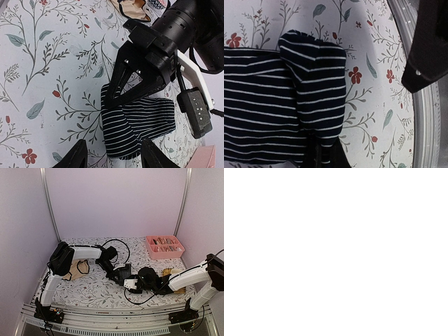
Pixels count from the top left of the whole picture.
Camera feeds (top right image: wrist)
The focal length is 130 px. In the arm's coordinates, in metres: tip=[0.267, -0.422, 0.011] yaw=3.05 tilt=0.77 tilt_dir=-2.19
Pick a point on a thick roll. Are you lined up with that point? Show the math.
Thick roll: pixel (315, 85)
Going straight down, the gripper lands at: (319, 137)
Gap right in the picture ≈ -0.014 m
Gap up in the picture ≈ 0.042 m
Picture right, in the arm's axes = (cos(yaw), sin(yaw)) = (cos(3.05), sin(3.05)) = (-0.996, 0.091)
Picture up, in the arm's axes = (-sin(yaw), cos(yaw)) = (-0.091, -0.996)
Move = gap right * picture right + gap up * picture up = -0.014 * (-0.996, 0.091) + 0.042 * (-0.091, -0.996) = (0.010, -0.043) m
Goal = tip + move = (0.267, -0.422) + (0.010, -0.043) = (0.277, -0.465) m
Distance to move = sqrt(0.010^2 + (-0.043)^2) = 0.044 m
Lined up (within 0.02 m)? 0.044 >= 0.02, so no
